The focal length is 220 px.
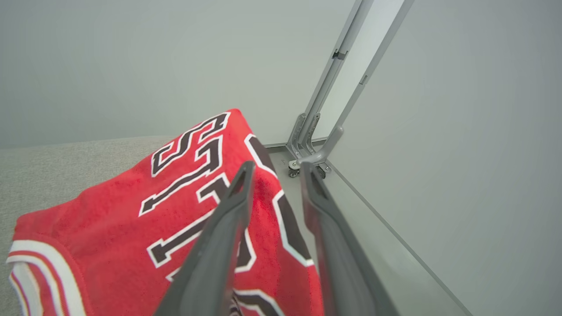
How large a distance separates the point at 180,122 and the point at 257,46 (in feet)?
1.036

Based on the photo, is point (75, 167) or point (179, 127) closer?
point (75, 167)

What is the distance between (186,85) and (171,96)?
5.2 cm

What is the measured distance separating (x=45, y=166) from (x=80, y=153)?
0.147 feet

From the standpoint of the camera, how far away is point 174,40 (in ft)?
1.679

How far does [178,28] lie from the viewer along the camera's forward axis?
50.0 cm

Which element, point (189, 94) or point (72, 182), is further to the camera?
point (189, 94)

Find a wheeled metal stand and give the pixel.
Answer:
[307,154]

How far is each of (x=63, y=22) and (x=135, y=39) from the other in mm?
124

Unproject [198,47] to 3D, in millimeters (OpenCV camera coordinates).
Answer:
(-205, -277, 547)

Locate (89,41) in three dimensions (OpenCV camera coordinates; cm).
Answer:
(-39.5, -23.8, 43.5)

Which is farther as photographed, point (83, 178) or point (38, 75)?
point (38, 75)

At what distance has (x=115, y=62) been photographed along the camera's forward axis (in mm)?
479

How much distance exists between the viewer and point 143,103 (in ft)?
1.855

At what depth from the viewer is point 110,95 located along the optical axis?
516 millimetres

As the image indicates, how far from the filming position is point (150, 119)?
0.601 m

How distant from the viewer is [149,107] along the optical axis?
57.8 cm

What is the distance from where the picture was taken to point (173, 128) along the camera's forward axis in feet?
2.133
